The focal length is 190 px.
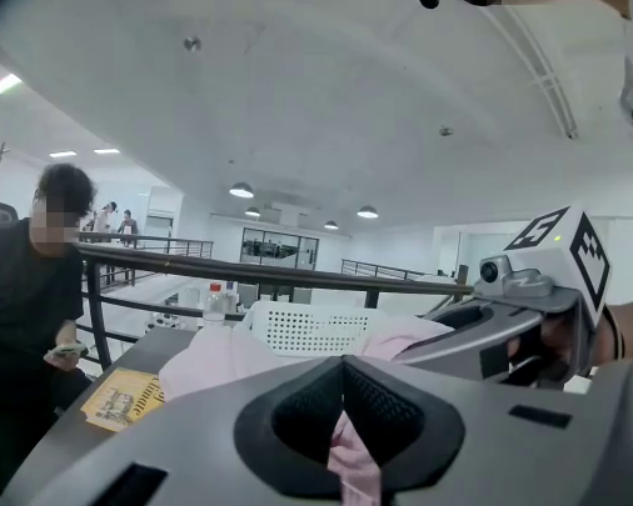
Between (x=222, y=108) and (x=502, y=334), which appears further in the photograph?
(x=222, y=108)

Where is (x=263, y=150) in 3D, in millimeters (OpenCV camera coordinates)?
(-1145, -2163, 3709)

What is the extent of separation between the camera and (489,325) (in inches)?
3.33

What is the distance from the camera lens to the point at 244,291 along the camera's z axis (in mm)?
7048

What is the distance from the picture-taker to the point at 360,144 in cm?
319.2

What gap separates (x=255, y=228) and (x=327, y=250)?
258.9cm

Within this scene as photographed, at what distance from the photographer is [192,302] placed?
588.8 cm

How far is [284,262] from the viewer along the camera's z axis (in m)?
6.561

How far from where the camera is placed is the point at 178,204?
4.205 m

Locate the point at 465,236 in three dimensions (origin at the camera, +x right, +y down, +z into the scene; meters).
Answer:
(3.798, -0.453, 3.989)

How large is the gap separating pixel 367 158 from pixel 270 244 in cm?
428.2

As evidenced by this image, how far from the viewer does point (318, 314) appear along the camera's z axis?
493 mm

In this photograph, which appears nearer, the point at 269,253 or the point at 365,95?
the point at 365,95

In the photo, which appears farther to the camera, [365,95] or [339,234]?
[339,234]

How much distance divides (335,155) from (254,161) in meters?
1.887

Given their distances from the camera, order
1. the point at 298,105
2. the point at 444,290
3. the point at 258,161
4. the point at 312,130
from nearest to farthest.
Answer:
the point at 444,290, the point at 298,105, the point at 312,130, the point at 258,161

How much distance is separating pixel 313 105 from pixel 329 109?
0.256 metres

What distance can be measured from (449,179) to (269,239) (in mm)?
5546

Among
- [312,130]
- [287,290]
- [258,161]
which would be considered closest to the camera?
[312,130]

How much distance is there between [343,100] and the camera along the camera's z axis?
2341 mm

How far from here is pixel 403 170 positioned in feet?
11.962

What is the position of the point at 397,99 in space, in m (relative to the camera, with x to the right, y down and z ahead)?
(1.077, -2.185, 2.100)

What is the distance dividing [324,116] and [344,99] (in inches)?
18.86
